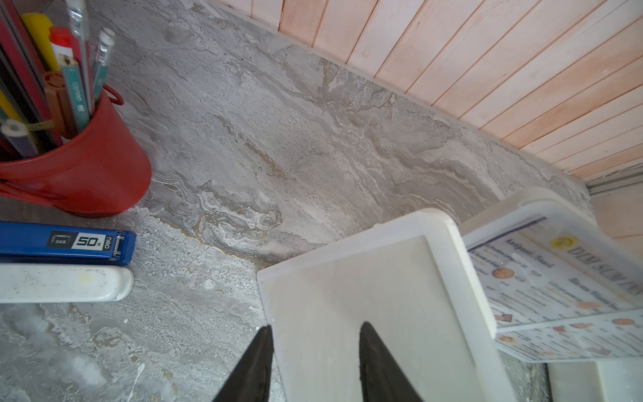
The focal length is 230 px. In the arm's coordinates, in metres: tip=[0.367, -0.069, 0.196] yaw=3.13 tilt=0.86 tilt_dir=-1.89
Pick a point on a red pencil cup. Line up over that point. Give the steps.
Red pencil cup: pixel (90, 178)
Going straight down, the gripper lands at: (263, 306)
Offset right in the image ≈ -0.147 m
Offset up in the image ≈ 0.093 m
Image right, in the arm's axes = (cos(yaw), sin(yaw)) = (cos(3.13), sin(3.13)) = (-1.000, 0.012)
Image up, in the arm's axes = (-sin(yaw), cos(yaw)) = (-0.012, -1.000)
Move = offset right · image right + offset up · image up = -0.147 · (-1.000, 0.012) + 0.093 · (-0.012, -1.000) = (0.146, -0.095) m
New position = tip + move = (0.367, -0.069) + (0.146, -0.095) = (0.513, -0.164) m
Length of the move = √(0.146² + (-0.095)²) = 0.174 m
Already lined up (within 0.02 m)? 0.174 ≥ 0.02, so no
